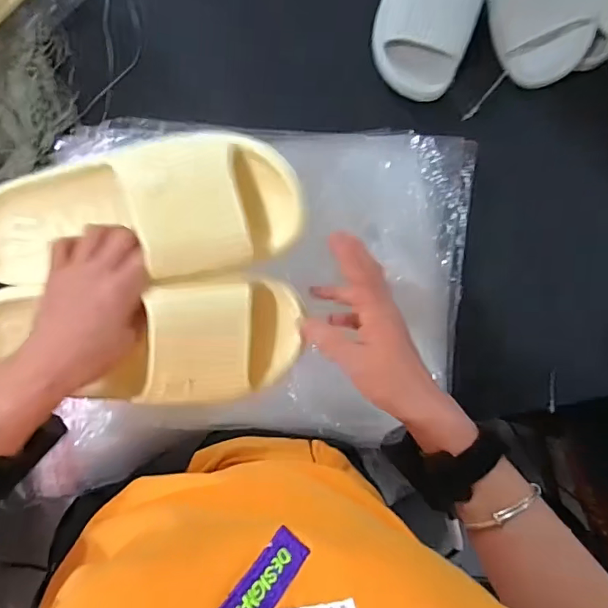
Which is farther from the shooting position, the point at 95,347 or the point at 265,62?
the point at 265,62

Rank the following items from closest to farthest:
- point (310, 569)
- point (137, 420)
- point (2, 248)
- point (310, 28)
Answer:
1. point (310, 569)
2. point (2, 248)
3. point (137, 420)
4. point (310, 28)

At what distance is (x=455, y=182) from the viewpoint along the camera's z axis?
49.6cm

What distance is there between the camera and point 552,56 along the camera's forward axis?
599mm

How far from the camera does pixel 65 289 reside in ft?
1.056

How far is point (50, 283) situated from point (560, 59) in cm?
61.4

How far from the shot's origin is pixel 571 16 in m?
0.587

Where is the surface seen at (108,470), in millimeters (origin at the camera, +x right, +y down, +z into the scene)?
(-195, 164, 472)

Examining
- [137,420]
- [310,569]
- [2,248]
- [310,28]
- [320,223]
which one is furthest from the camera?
[310,28]

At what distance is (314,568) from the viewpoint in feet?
0.610

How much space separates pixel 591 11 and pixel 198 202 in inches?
21.42

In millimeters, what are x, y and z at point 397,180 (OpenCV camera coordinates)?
(92, -127, 503)

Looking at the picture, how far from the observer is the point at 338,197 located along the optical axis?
0.516m

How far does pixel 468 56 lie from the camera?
0.589 metres

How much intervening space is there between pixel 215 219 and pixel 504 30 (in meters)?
0.471

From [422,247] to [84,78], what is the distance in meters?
0.410

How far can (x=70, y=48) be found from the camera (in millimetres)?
520

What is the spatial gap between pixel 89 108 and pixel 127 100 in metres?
0.044

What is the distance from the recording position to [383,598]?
0.176 meters

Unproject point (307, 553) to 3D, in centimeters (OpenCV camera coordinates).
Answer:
(0.1, 9.7, 19.1)

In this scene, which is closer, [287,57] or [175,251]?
[175,251]

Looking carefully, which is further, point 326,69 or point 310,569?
point 326,69

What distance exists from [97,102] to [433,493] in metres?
0.518
